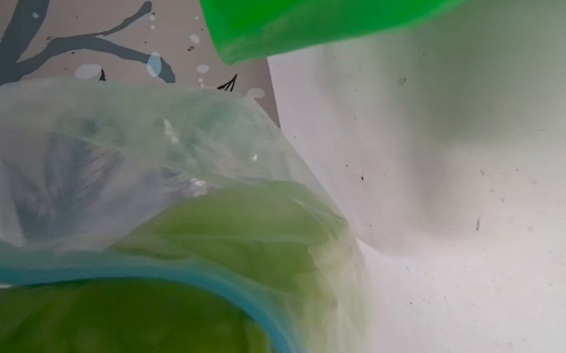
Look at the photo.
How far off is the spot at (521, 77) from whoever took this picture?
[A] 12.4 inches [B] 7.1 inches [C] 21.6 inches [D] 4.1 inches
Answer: [B] 7.1 inches
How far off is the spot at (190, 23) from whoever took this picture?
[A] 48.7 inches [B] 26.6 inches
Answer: [B] 26.6 inches
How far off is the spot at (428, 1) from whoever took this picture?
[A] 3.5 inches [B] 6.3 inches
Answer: [A] 3.5 inches
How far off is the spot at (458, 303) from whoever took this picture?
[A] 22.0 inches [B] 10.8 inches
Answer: [B] 10.8 inches
